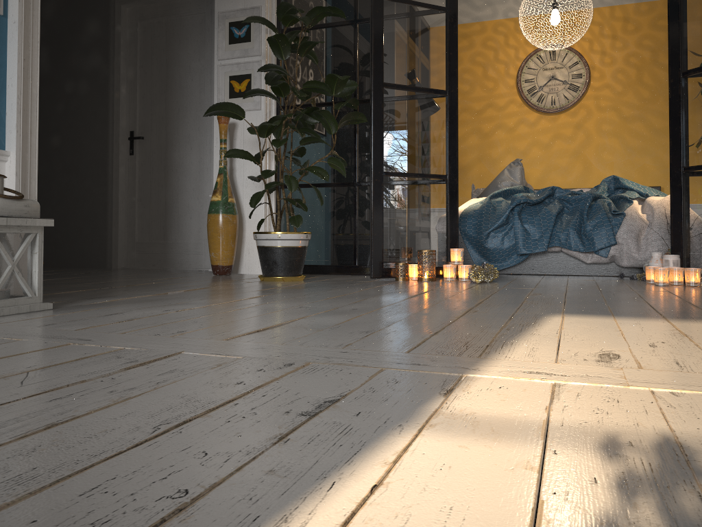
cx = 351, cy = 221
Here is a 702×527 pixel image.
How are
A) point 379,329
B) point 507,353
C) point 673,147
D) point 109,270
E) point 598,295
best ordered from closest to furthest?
point 507,353
point 379,329
point 598,295
point 673,147
point 109,270

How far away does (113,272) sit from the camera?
4497mm

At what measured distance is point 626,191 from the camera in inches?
174

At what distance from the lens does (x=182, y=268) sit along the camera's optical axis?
16.2 ft

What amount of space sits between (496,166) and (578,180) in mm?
841

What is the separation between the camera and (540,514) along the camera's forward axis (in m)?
0.56

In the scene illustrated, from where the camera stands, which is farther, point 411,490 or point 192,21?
point 192,21

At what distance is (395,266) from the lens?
145 inches

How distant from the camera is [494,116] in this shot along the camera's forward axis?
6.55 metres

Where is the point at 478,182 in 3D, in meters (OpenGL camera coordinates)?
(1.38, 0.43, -6.59)

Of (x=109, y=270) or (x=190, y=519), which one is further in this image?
(x=109, y=270)

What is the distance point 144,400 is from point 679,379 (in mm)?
924

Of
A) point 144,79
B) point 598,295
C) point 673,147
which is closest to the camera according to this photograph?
point 598,295

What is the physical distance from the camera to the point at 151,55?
5.16 m

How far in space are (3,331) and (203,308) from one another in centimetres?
70

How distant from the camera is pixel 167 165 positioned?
5.07 metres

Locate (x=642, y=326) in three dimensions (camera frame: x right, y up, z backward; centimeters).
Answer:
(85, -30, -177)

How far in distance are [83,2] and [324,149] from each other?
2708 millimetres

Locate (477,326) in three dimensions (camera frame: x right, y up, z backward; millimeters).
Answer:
(368, -305, -1762)

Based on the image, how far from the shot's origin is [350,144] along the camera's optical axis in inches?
168

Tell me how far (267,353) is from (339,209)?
298 centimetres

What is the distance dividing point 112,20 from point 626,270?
4.52 meters
